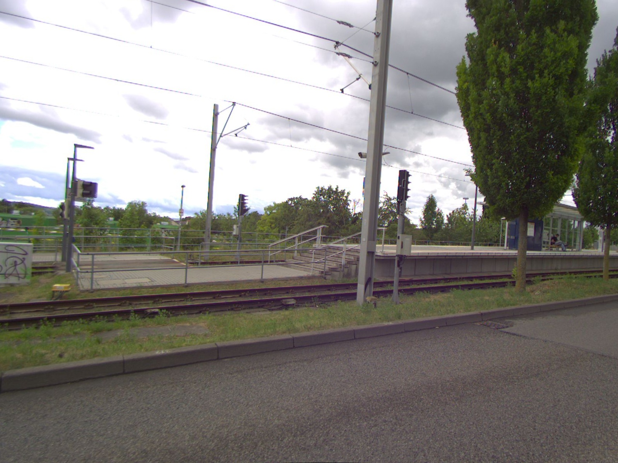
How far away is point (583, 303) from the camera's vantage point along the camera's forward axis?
8758 millimetres

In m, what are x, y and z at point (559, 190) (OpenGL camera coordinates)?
(6.68, 1.06, -9.90)

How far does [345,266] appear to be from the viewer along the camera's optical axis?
1457 centimetres

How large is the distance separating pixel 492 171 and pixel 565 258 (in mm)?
17404

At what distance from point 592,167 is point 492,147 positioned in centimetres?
686

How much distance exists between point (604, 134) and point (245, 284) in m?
12.7

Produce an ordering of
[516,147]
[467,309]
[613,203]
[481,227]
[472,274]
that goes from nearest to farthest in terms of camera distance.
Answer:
[467,309]
[516,147]
[613,203]
[472,274]
[481,227]

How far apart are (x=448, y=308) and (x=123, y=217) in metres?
23.5

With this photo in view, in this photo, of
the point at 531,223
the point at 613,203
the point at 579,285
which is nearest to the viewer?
the point at 579,285

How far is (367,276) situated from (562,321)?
4192 millimetres

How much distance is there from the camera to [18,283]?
37.2 ft

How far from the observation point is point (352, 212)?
70168 mm

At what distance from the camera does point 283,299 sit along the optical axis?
9.54m

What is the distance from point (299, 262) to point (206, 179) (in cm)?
715

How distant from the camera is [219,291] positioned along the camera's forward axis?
34.8ft

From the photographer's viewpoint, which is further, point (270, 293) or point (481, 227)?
point (481, 227)

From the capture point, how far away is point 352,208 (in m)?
70.1

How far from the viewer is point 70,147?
12.7 meters

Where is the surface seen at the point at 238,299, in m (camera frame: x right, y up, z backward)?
(-1.71, -1.60, -9.29)

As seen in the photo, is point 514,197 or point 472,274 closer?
point 514,197

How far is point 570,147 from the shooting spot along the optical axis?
9.51 metres

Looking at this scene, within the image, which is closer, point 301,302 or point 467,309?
point 467,309

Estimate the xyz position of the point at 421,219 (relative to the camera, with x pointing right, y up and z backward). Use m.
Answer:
(11.83, 1.19, -39.31)
